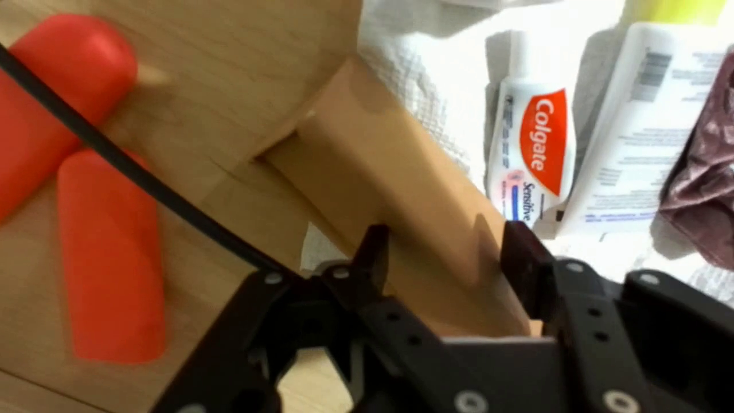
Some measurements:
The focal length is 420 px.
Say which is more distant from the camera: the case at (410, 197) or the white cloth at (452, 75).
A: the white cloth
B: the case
A

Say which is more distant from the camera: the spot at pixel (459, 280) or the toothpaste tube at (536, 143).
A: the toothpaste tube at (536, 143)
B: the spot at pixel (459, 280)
A

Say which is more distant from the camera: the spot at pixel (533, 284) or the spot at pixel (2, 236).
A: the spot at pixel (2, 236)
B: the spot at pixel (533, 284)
A

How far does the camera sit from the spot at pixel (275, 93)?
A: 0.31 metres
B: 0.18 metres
B

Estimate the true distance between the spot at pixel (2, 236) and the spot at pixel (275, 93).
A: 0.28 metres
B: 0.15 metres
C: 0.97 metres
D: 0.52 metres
B

